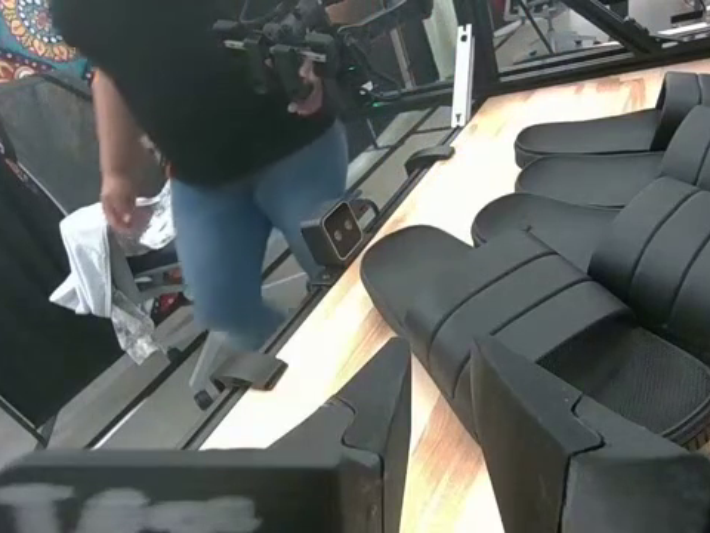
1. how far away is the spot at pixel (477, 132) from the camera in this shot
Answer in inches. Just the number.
23.9
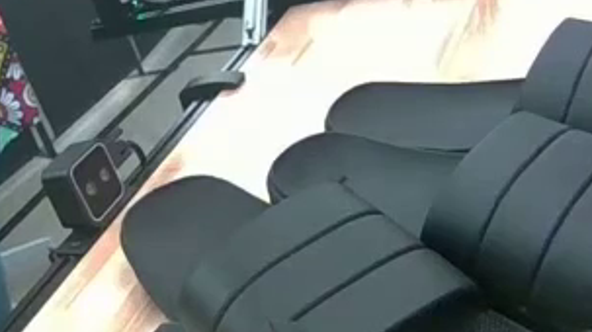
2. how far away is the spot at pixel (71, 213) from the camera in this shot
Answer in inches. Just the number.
15.9
